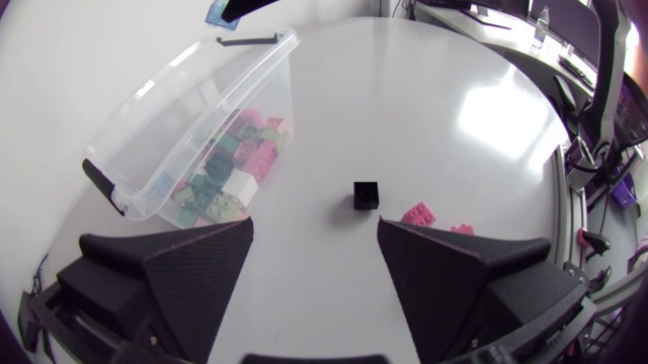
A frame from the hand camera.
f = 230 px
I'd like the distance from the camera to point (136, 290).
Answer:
around 0.03 meters
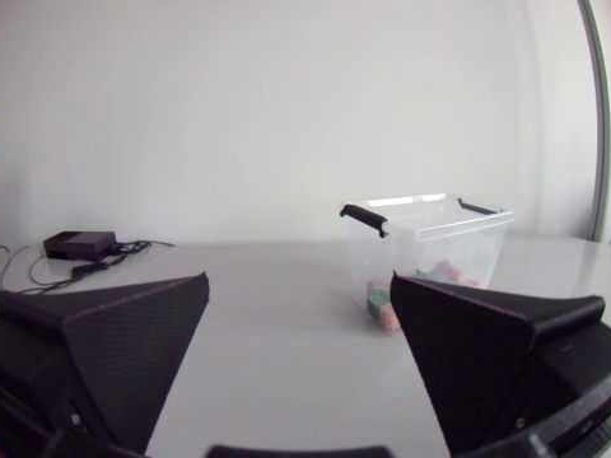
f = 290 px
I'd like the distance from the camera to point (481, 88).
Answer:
around 0.72 meters
